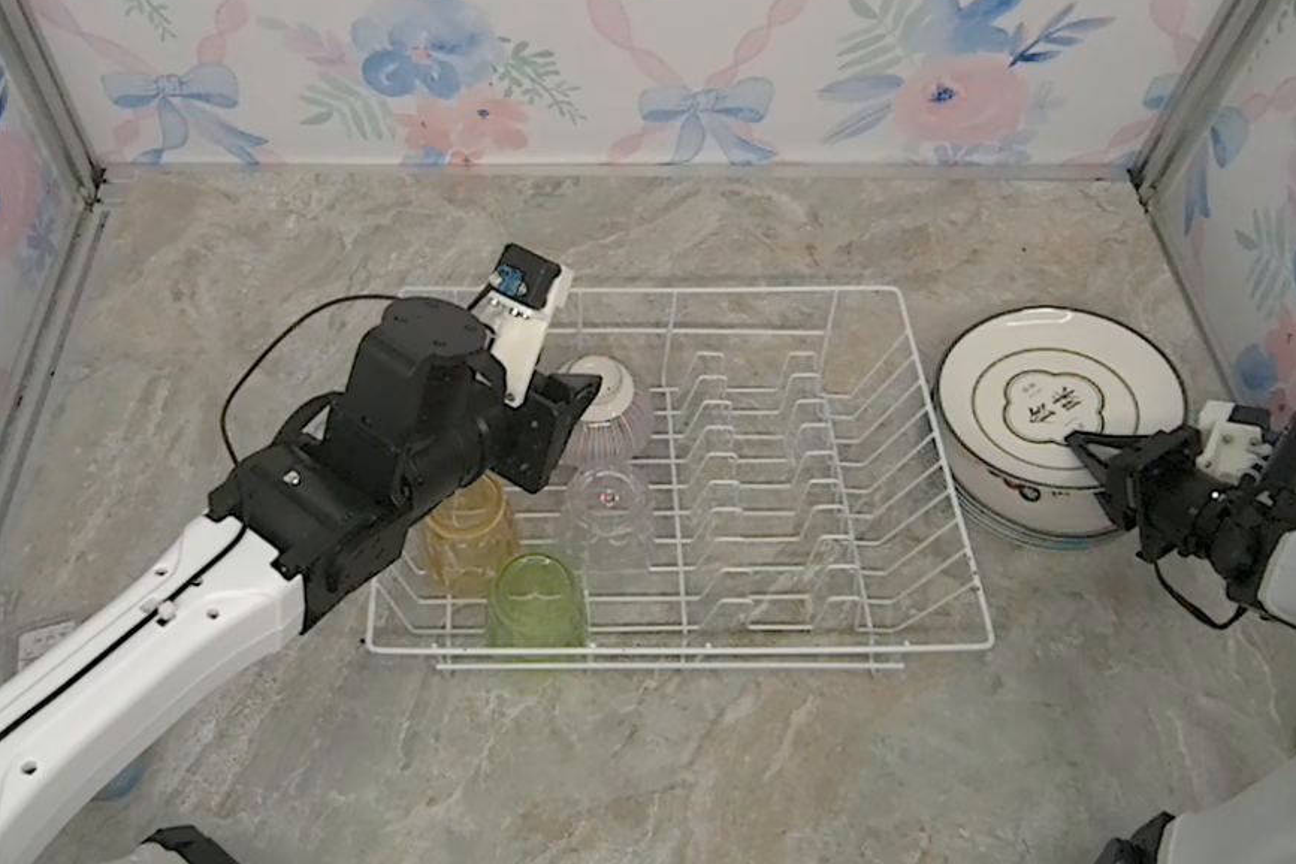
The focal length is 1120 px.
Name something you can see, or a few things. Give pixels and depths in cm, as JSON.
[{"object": "clear glass cup", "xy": [607, 510], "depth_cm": 85.4}]
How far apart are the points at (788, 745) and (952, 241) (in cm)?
56.8
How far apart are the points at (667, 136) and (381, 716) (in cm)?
67.2
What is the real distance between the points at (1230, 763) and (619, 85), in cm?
79.8
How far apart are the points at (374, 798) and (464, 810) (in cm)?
6.7
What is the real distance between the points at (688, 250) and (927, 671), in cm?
47.0
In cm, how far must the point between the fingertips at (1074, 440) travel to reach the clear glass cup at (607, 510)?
41.4
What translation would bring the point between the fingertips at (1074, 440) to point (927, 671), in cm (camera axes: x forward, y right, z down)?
-6.2, -14.5, 17.6
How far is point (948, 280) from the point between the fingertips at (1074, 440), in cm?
24.1
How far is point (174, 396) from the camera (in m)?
1.047
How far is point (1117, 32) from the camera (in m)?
1.127
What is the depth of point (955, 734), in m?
0.858
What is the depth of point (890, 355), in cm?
97.4
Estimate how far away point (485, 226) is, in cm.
118.2
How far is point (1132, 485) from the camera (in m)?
0.848
